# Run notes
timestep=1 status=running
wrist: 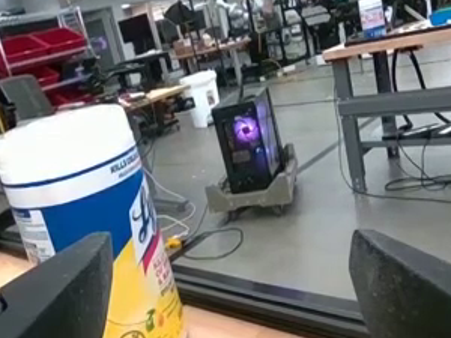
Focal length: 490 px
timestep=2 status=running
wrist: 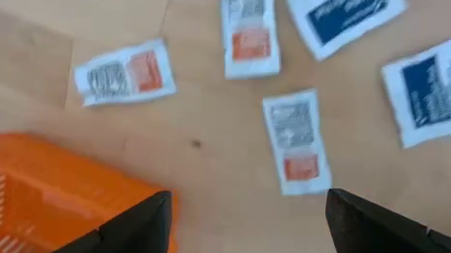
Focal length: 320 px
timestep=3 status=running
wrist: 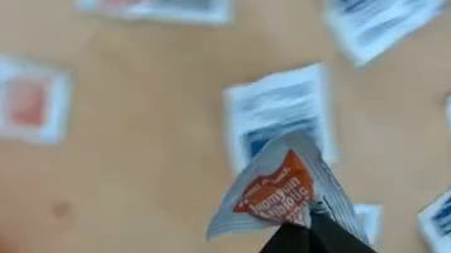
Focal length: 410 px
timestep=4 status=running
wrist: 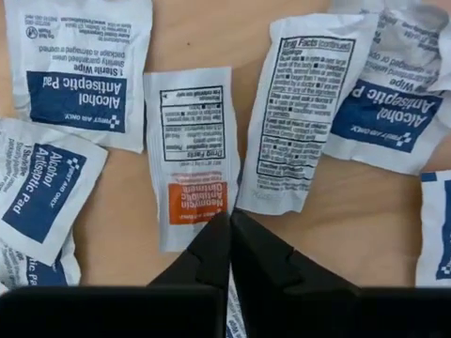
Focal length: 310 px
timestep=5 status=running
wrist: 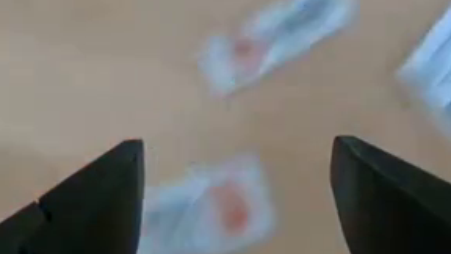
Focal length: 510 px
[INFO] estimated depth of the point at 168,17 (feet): 0.7
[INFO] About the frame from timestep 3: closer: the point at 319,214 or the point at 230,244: point at 319,214
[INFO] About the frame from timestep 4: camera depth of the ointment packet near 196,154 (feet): 0.3
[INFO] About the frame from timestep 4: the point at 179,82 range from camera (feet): 0.3
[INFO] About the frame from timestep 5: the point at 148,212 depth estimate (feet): 0.7
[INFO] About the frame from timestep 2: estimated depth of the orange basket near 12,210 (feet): 0.8
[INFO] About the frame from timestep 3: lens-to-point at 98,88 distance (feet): 0.6
